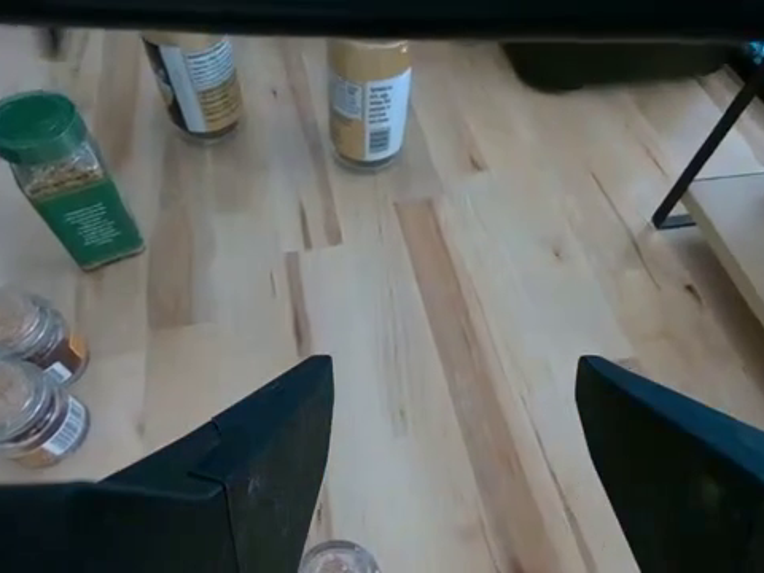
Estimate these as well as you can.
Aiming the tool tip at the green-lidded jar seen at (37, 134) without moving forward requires 20.1 cm to the left and 3.9 cm up.
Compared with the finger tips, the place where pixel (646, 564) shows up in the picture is lower.
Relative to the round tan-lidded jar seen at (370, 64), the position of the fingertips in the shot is lower.
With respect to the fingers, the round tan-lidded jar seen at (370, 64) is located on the left.
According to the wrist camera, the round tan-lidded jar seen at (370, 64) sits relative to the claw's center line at 7.6 cm up.
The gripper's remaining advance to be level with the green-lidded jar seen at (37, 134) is 17.6 cm.
